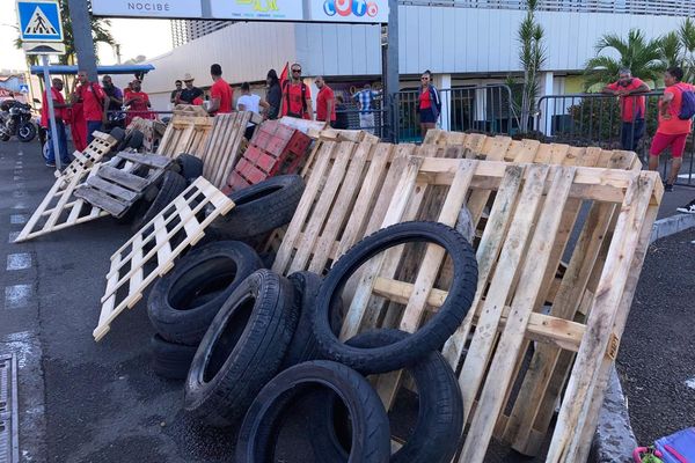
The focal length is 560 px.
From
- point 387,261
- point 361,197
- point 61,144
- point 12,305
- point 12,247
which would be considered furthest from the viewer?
point 61,144

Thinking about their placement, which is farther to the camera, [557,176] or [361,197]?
[361,197]

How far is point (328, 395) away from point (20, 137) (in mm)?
22579

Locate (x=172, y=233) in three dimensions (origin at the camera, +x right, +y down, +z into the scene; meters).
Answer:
(-1.50, 0.01, 4.83)

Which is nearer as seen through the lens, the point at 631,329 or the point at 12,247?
the point at 631,329

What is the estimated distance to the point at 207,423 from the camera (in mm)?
3168

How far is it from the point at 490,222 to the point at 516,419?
110 cm

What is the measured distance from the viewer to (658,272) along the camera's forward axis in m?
5.48

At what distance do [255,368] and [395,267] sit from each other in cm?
102

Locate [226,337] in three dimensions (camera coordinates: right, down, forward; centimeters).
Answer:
(-78, 68, 364)

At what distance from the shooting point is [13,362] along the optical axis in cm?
402

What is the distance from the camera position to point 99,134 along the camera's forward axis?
10.1m

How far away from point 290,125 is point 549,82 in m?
16.9

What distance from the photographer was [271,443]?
111 inches

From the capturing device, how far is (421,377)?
107 inches

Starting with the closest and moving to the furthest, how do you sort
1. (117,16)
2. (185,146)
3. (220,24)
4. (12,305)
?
(12,305), (185,146), (117,16), (220,24)

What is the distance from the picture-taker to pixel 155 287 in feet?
14.2

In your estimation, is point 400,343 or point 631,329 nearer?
point 400,343

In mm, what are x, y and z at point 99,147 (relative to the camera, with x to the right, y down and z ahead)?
(-4235, -1431, 9625)

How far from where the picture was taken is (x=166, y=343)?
3.84 m

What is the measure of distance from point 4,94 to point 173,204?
41712 mm

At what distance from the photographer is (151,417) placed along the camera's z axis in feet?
11.2

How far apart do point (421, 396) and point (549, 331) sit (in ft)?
2.25
